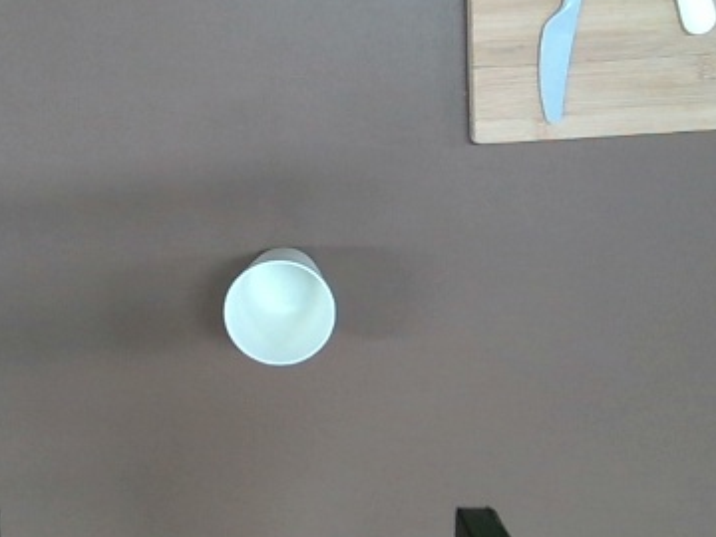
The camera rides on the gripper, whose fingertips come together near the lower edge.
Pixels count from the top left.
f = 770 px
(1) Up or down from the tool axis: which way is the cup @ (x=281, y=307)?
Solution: You'd move down.
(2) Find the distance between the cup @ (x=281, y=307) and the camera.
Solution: It's 56.9 centimetres away.
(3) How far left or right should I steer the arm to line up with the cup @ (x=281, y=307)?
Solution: About 1.6 centimetres to the right.
